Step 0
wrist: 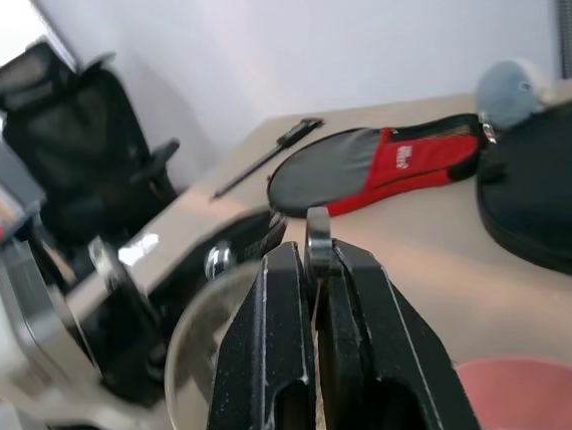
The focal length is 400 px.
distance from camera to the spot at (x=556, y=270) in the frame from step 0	29 cm.
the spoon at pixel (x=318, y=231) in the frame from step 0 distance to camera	8 cm.
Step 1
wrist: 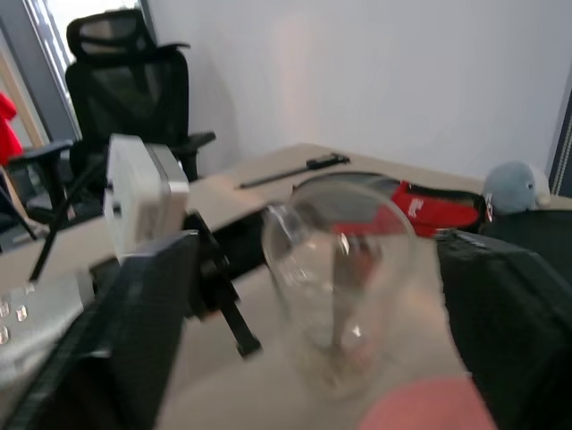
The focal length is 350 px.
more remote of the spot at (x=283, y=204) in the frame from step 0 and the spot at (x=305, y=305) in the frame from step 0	The spot at (x=283, y=204) in the frame from step 0.
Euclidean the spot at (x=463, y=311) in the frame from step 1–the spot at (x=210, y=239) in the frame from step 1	14 cm.
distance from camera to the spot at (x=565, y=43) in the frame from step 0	62 cm.
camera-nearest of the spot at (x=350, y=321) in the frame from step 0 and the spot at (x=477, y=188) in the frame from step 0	The spot at (x=350, y=321) in the frame from step 0.
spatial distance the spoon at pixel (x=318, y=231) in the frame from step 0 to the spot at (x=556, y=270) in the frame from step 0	29 cm.
